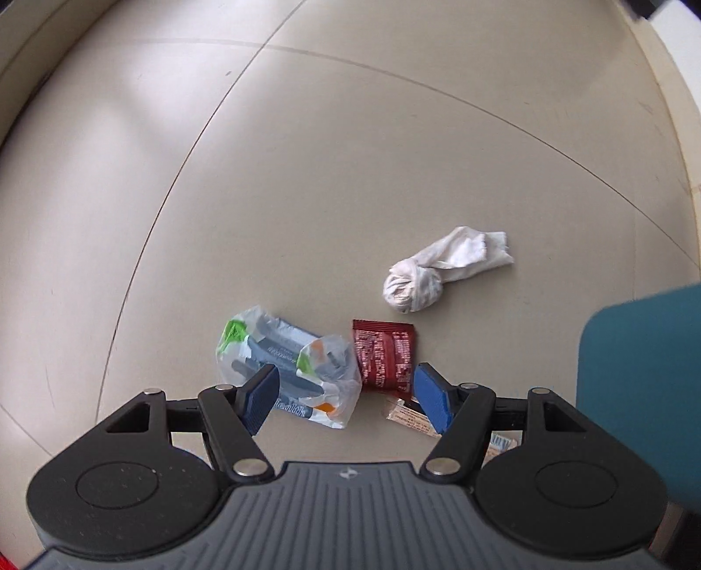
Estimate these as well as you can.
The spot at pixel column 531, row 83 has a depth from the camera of 360 millimetres.
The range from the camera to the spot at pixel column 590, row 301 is 309 millimetres.
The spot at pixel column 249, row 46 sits 324 millimetres from the camera.
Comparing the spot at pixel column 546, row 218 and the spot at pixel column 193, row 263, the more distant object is the spot at pixel column 546, row 218.
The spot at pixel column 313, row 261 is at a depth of 288 millimetres.
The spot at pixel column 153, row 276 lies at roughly 272 millimetres from the camera.
